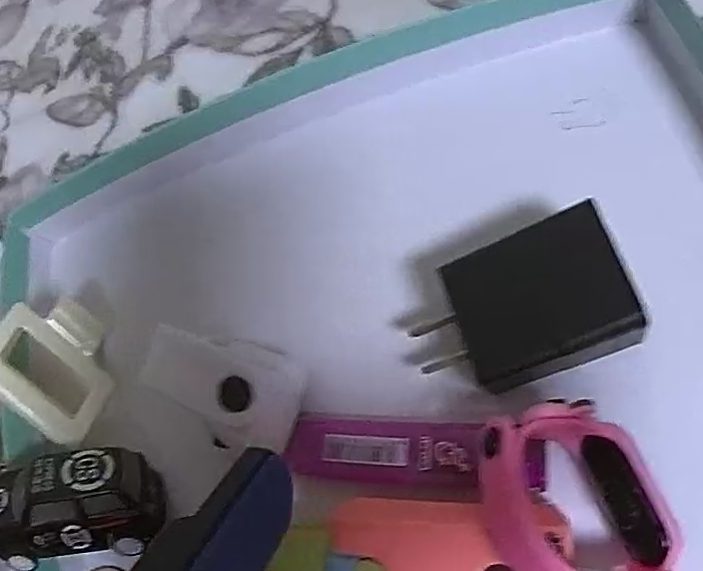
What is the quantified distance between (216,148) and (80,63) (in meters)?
0.143

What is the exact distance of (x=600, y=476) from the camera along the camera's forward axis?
155 mm

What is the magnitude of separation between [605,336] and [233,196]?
15.4cm

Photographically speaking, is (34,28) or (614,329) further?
(34,28)

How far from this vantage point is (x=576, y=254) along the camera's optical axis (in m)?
0.164

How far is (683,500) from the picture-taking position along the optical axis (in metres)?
0.159

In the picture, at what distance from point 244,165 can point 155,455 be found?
0.118m

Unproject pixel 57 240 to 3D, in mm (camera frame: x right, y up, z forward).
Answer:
(-143, 20, 272)

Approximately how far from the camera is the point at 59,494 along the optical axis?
0.181 m

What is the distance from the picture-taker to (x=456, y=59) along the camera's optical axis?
0.226 metres

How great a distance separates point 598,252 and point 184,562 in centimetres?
13.2

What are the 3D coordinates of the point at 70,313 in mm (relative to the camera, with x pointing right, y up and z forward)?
(-107, -10, 216)

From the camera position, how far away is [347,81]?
0.229m

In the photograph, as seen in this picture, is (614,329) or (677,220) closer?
(614,329)

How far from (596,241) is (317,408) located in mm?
105

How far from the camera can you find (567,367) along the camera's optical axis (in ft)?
0.581

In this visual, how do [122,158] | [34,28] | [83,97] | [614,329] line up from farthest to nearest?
[34,28] > [83,97] > [122,158] > [614,329]

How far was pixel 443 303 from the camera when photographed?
0.203 meters

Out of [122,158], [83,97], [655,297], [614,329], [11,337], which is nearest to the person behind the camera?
[614,329]

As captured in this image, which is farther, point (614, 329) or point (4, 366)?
point (4, 366)

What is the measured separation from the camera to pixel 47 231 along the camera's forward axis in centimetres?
26.5

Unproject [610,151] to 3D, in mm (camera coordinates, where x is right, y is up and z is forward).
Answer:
(90, 48, 202)

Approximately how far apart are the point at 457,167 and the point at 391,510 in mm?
121
